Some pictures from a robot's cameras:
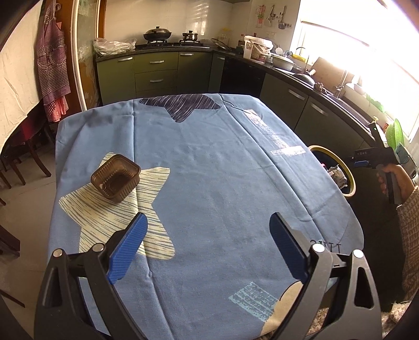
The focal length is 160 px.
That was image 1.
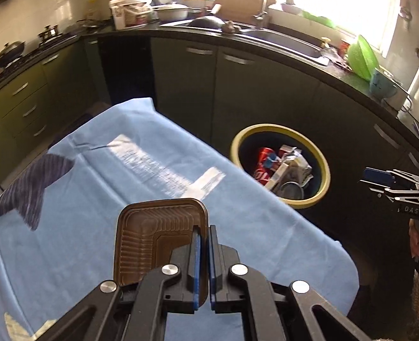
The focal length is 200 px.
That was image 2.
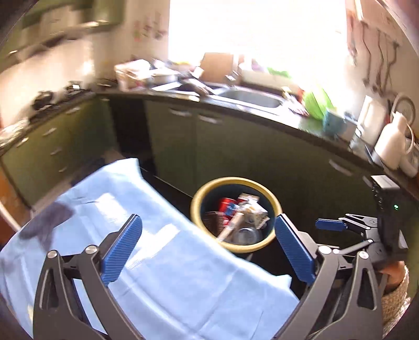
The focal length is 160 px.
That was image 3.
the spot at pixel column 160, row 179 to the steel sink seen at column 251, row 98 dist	0.955 m
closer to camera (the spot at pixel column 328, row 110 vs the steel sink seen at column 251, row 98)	the spot at pixel column 328, row 110
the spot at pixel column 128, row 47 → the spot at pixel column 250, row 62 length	1.431 m
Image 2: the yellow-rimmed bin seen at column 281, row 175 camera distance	0.392 m
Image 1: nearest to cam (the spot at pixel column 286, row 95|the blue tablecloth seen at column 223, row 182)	the blue tablecloth seen at column 223, row 182
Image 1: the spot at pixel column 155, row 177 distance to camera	0.256 m
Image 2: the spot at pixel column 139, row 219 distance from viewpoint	0.145 m
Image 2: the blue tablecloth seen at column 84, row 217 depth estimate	0.240 m
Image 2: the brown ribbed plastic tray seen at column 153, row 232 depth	0.143 m
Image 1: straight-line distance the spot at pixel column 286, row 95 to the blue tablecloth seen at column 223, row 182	0.927 m
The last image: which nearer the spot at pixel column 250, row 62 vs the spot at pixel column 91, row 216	the spot at pixel column 91, row 216
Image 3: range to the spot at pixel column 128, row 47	1.279 m
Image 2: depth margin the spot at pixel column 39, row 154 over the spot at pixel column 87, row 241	1.032 m
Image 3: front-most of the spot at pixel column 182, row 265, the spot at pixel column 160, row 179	the spot at pixel column 182, row 265
